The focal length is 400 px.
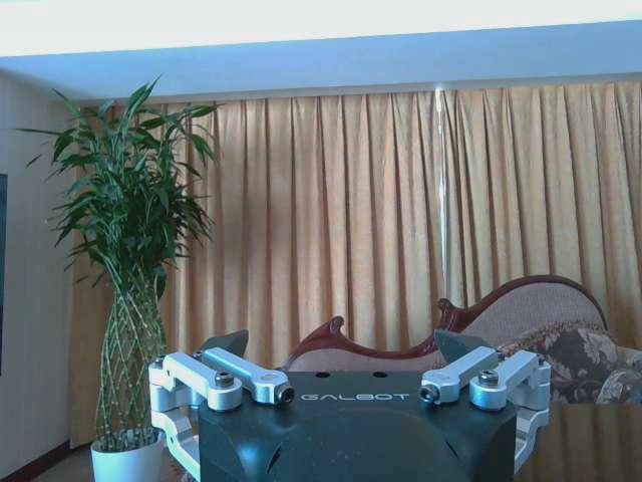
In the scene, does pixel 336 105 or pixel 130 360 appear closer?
pixel 130 360

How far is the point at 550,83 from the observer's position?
2.649m

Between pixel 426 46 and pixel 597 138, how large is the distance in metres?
1.493

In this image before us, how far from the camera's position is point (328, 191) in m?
2.676

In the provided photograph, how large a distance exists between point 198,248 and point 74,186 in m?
1.006

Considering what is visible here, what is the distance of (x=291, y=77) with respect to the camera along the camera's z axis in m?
2.360

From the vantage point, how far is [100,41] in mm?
1971

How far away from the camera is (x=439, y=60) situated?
220.5cm

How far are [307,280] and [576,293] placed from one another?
60.39 inches

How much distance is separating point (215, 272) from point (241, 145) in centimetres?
89.5

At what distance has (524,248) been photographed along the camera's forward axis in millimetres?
2631

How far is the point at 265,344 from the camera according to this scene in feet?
8.642

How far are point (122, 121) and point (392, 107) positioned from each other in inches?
66.25

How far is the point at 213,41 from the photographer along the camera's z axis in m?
1.948

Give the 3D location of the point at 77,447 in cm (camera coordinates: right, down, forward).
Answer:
(-163.1, 133.8, 260.3)

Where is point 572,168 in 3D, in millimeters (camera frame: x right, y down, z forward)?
(1674, -524, 2629)

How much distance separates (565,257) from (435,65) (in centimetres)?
149.1

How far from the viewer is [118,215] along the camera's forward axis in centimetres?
187.3

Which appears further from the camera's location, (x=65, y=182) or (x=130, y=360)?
(x=65, y=182)

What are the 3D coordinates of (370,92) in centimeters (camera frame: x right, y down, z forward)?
(32.8, -105.1, 270.0)

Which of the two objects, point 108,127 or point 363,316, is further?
point 363,316
